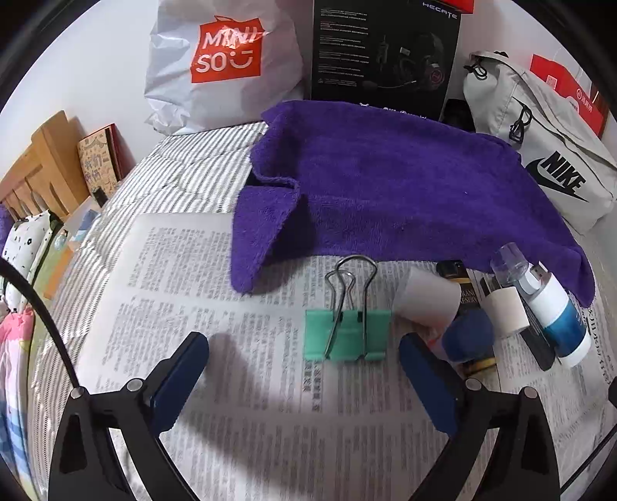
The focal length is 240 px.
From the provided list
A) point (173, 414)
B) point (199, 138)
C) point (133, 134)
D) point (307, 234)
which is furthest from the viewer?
point (133, 134)

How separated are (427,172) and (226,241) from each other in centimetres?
20.4

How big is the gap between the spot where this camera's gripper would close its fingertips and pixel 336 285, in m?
0.031

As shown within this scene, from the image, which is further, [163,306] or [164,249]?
[164,249]

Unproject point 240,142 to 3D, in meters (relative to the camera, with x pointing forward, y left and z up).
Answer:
(0.247, 0.077, 0.150)

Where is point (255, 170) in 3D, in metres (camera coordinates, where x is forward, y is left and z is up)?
(0.139, 0.031, 0.062)

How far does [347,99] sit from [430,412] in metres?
0.370

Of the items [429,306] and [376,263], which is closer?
[429,306]

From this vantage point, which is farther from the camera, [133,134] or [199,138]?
[133,134]

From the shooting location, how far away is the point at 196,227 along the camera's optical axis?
159mm

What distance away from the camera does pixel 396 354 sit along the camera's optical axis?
4.44 inches

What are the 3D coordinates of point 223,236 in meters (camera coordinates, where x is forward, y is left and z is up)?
(0.156, 0.056, 0.022)

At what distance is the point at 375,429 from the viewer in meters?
0.090

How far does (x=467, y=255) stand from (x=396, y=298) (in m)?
0.065

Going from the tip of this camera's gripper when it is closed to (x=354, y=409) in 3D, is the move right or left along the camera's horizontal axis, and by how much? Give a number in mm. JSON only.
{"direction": "right", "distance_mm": 24}

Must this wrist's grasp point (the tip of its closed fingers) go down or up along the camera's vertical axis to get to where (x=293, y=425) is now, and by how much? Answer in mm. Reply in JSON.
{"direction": "down", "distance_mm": 38}

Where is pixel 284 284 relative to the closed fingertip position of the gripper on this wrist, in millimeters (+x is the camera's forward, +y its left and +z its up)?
(6, 11, 25)

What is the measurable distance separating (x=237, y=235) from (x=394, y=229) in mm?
87

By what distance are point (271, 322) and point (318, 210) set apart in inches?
2.54

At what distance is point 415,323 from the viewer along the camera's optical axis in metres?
0.122

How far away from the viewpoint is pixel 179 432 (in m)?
0.084

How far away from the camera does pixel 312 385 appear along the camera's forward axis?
4.09 inches

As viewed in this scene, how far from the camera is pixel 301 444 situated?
0.086 m

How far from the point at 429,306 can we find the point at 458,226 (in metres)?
0.054

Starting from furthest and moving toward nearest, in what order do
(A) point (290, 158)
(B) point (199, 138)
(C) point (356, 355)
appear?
(B) point (199, 138) → (A) point (290, 158) → (C) point (356, 355)

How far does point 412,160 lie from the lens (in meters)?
0.217

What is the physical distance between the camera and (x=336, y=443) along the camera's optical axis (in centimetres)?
8.6
